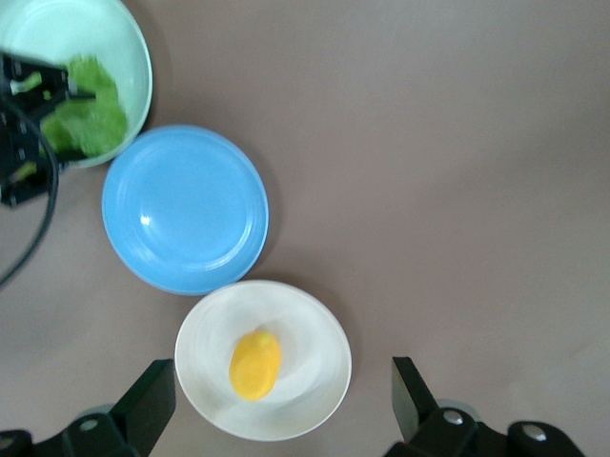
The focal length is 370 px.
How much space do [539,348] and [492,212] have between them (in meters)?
0.191

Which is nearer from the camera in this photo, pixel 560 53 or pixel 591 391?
pixel 560 53

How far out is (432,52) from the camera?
0.399 m

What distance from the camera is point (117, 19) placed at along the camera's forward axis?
15.41 inches

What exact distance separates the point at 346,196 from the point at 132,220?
10.06 inches

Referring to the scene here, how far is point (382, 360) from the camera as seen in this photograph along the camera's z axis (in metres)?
0.487

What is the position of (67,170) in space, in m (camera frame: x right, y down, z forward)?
(-0.292, -0.072, 0.444)

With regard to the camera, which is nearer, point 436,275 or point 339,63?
point 339,63

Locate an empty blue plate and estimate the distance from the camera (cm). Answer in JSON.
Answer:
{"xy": [186, 210], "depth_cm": 44.1}

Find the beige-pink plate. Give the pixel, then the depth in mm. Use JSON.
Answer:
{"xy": [314, 372], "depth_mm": 483}

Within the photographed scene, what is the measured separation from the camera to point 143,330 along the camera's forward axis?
489 millimetres

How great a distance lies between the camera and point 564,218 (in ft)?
1.418

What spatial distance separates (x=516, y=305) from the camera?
0.457 meters

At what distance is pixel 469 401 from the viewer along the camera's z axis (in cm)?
48.9

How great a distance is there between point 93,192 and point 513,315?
1.781ft

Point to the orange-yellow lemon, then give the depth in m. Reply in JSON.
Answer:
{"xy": [255, 365], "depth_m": 0.426}

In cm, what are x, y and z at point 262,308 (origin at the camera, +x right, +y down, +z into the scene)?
(-5.6, 9.9, 46.4)

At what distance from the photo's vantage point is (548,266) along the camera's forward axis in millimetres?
444

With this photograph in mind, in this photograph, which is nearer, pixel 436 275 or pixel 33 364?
pixel 436 275

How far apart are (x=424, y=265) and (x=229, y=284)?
9.40 inches
